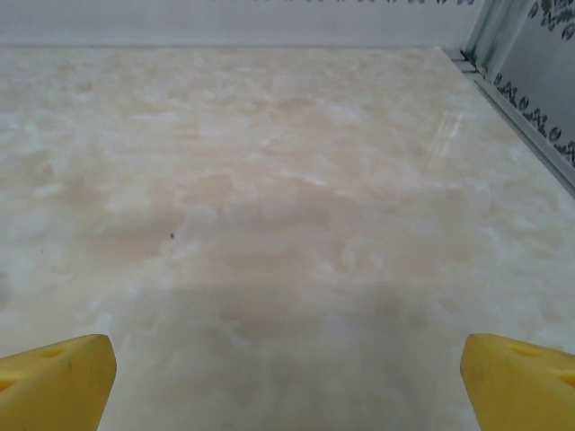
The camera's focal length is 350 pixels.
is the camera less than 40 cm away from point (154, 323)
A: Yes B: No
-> A
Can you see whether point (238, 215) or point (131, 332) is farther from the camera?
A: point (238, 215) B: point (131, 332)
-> A
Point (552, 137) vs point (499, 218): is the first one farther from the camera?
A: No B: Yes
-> B
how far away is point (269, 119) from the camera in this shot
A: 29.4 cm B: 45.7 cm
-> A
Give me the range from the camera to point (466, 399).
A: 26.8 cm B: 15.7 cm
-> B
